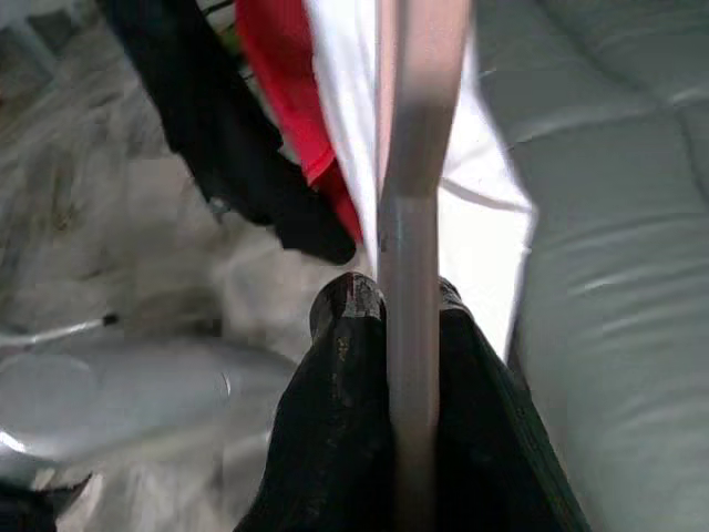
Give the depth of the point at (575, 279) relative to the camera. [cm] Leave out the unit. 43.7
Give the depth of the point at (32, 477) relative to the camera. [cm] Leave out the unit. 28.2
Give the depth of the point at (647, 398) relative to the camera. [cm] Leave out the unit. 36.9
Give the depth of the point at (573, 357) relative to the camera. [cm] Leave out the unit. 41.9
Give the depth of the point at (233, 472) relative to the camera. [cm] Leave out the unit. 87.4
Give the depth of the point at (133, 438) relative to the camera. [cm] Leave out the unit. 30.2
